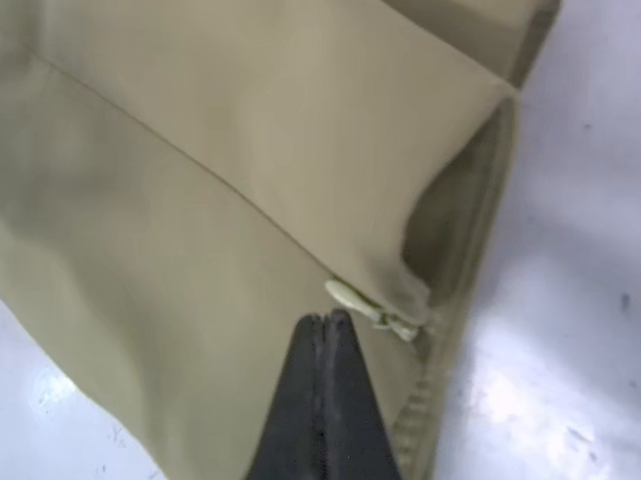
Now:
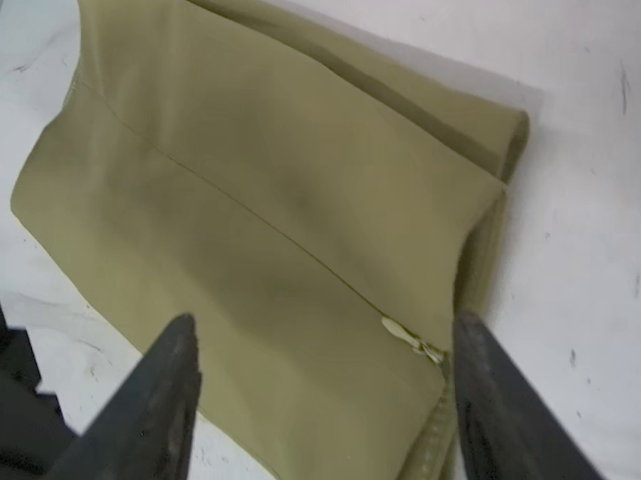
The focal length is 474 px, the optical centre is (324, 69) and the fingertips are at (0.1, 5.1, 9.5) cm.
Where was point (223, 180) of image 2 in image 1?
[119, 87]
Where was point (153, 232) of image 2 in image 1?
[33, 165]
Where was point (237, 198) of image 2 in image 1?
[137, 110]
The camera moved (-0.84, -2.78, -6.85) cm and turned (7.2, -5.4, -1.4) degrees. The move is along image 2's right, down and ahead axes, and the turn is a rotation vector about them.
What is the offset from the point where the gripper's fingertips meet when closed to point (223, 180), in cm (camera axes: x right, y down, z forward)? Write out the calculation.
Same point in image 1: (119, 87)
Lens distortion: small
Without the rotation = (119, 87) rotated by (-7.2, 5.4, 1.4) degrees = (167, 141)
Shift in x = 167 - 223 = -56 px
Pixels from centre = 167 - 324 = -157 px
Depth = (focal length * move right - pixels from centre * move ahead) / shift = (474 * (-0.84) - (-157) * (-6.85)) / (-56) = (-398.16 - 1075.45) / (-56) = -1473.61 / (-56) = 26.3 cm
Right of the camera ~ -5.6 cm
Down from the camera ~ 5.8 cm
Offset = (right, down, depth) - fingertips = (-5.6, 5.8, 26.3) - (0.1, 5.1, 9.5) = (-5.7, 0.7, 16.8) cm
Is that point where the fingertips would close? no
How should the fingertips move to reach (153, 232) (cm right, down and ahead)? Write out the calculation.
Same point in image 1: (33, 165)
Lens distortion: small
Without the rotation = (33, 165) rotated by (-7.2, 5.4, 1.4) degrees = (80, 216)
Shift in x = 80 - 153 = -73 px
Pixels from centre = 80 - 324 = -244 px
Depth = (focal length * move right - pixels from centre * move ahead) / shift = (474 * (-0.84) - (-244) * (-6.85)) / (-73) = (-398.16 - 1671.4) / (-73) = -2069.56 / (-73) = 28.4 cm
Right of the camera ~ -10.2 cm
Down from the camera ~ 9.1 cm
Offset = (right, down, depth) - fingertips = (-10.2, 9.1, 28.4) - (0.1, 5.1, 9.5) = (-10.3, 4.0, 18.9) cm
Is that point where the fingertips would close? no
